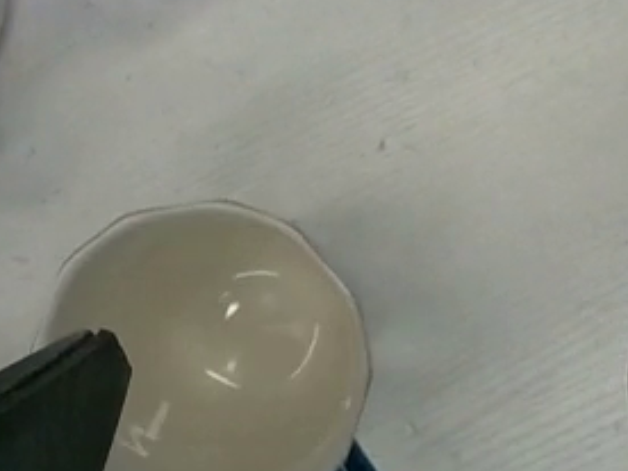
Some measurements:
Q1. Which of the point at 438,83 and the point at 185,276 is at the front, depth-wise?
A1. the point at 185,276

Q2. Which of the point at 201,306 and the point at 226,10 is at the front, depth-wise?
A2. the point at 201,306

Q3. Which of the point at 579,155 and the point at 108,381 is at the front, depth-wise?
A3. the point at 108,381

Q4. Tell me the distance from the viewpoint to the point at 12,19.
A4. 34.4 centimeters

